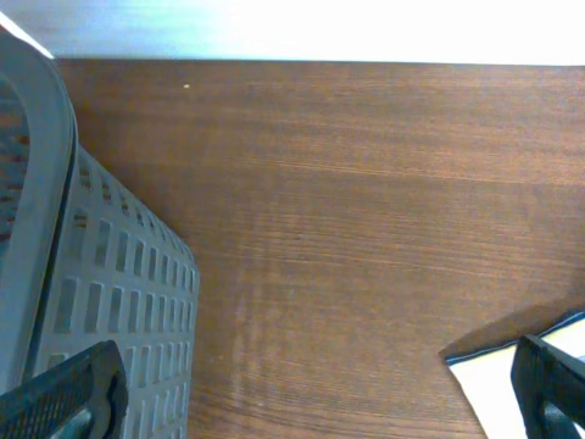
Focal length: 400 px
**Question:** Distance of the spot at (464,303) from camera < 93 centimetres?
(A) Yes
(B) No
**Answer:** (A)

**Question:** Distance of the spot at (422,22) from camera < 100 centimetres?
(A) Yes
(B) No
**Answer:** (A)

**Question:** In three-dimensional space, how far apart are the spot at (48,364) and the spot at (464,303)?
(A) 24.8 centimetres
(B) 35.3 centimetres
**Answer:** (B)

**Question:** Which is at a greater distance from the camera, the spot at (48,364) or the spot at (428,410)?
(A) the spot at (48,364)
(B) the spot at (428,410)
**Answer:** (B)

